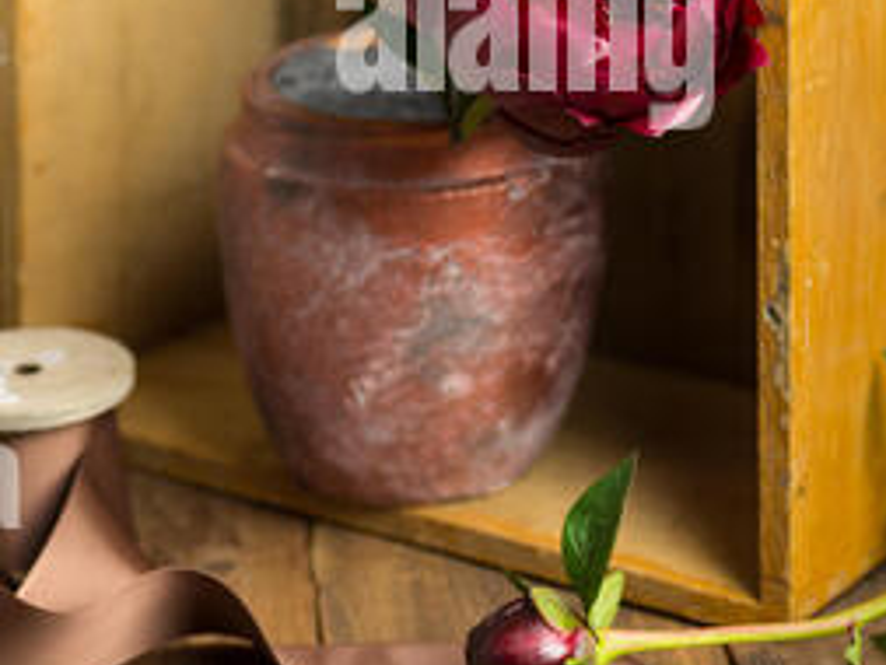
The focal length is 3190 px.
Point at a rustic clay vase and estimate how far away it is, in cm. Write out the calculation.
Position in the image: (400, 285)
Edge pixels: (288, 47), (499, 484)
Apparent span = √((499 − 288)² + (484 − 47)²) = 485 px
Actual span ≈ 16.7 cm
Distance = focal length × actual span / apparent span = 3190 × 16.7 / 485 = 109.8 cm
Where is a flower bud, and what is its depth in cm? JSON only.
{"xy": [520, 656], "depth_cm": 95.7}
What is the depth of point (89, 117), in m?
1.228
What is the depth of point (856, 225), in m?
1.058
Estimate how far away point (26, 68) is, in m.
1.191
